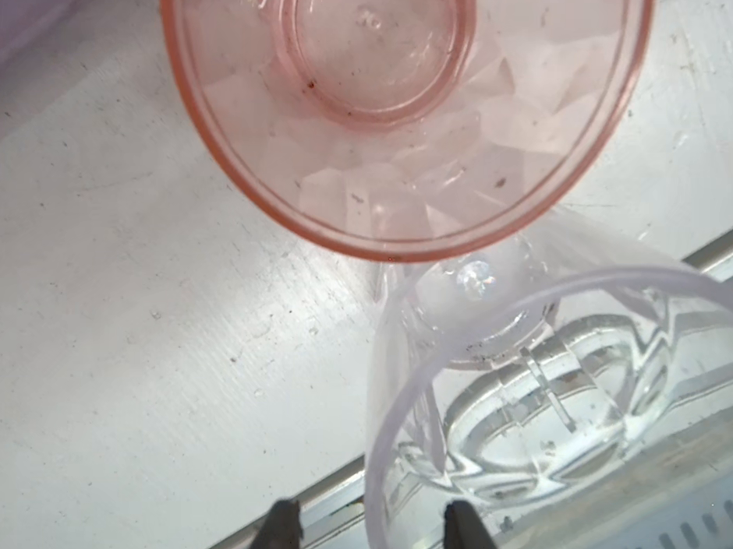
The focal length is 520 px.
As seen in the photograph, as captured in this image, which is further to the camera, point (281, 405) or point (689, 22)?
point (281, 405)

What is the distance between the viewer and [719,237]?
0.593 feet

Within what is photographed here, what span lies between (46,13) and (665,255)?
8.02 inches

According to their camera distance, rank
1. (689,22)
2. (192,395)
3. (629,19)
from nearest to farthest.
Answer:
(629,19) < (689,22) < (192,395)

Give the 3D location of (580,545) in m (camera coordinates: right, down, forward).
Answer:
(0.090, 0.106, 0.227)

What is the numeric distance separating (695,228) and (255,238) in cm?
14.9

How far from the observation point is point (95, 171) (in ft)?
0.514

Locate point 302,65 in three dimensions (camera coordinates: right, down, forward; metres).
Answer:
(-0.018, -0.057, 0.148)

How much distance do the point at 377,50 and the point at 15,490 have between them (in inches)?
7.74

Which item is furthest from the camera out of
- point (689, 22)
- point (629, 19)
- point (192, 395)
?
point (192, 395)

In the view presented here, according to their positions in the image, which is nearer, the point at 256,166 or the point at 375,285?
the point at 256,166

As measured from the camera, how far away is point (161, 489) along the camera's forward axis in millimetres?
205

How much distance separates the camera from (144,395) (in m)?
0.188

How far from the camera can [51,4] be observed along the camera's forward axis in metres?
0.136

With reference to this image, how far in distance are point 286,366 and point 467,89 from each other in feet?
0.348

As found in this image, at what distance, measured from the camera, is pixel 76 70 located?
14.5 centimetres

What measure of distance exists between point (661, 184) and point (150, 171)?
164mm

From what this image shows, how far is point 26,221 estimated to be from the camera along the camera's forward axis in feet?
0.529

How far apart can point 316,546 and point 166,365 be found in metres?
0.095

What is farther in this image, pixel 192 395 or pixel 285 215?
pixel 192 395

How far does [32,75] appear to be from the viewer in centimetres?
14.5

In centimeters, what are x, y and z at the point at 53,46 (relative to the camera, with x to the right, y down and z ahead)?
(-8.6, -5.9, 14.1)

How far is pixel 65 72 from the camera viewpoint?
14.5 cm
